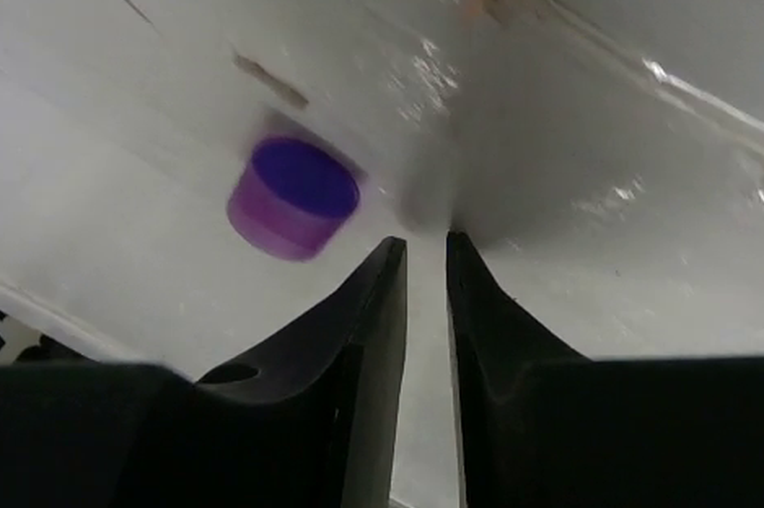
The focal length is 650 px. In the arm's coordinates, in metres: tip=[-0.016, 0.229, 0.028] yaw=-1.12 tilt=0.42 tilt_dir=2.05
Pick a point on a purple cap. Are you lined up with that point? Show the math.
Purple cap: at (292, 199)
Going straight down, the gripper lands at: (441, 221)
Error right in the image ≈ -0.029 m
Error up in the image ≈ 0.011 m
Image right, in the arm's axes = (cos(yaw), sin(yaw)) = (cos(-1.12), sin(-1.12)) = (0.436, -0.900)
Image up, in the arm's axes = (-sin(yaw), cos(yaw)) = (0.900, 0.436)
Move = error right × image right + error up × image up = -0.029 × (0.436, -0.900) + 0.011 × (0.900, 0.436) = (-0.003, 0.031) m
Goal = tip + move = (-0.016, 0.229) + (-0.003, 0.031) = (-0.019, 0.260) m
Length of the move = √((-0.003)² + 0.031²) = 0.031 m
Lined up (within 0.02 m)? 0.031 ≥ 0.02, so no
